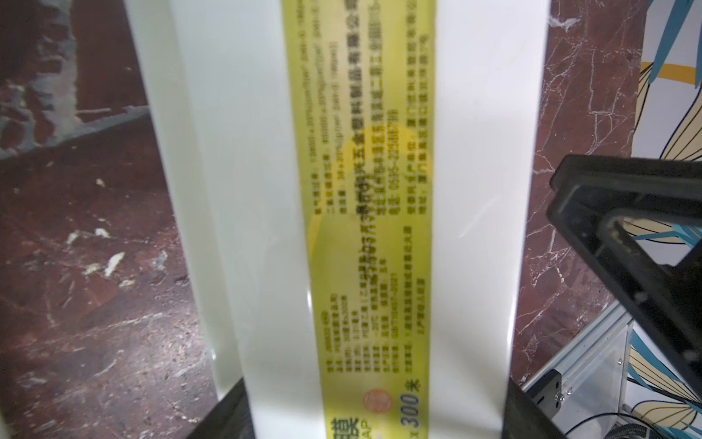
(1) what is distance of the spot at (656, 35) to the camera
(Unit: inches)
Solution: 12.9 inches
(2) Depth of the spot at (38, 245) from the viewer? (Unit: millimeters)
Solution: 135 millimeters
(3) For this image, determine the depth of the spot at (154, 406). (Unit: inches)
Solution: 6.7 inches
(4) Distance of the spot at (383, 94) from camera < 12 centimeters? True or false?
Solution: true
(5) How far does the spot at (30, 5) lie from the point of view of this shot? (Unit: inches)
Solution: 4.7 inches
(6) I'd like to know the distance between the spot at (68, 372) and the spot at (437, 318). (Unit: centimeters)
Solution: 17.9 centimeters
